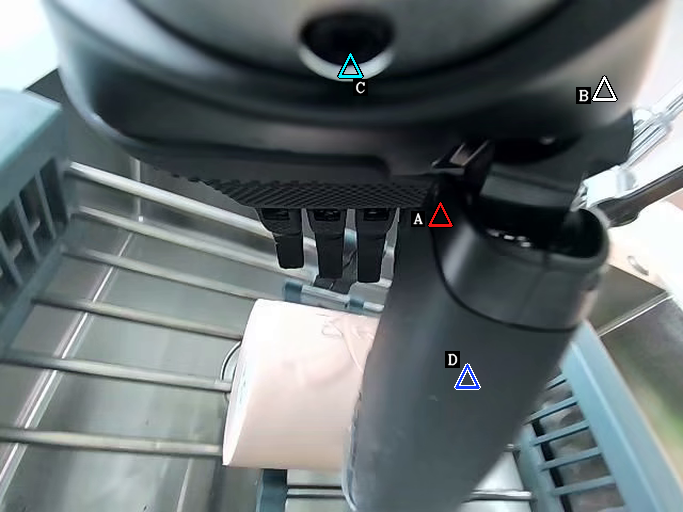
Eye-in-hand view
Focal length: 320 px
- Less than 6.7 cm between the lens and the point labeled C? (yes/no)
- yes
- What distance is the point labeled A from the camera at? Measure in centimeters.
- about 6.1 cm
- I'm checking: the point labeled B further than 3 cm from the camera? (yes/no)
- yes
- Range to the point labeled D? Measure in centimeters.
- about 6.3 cm
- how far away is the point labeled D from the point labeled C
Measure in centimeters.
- about 5.7 cm
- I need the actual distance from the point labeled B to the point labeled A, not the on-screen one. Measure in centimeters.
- about 2.9 cm
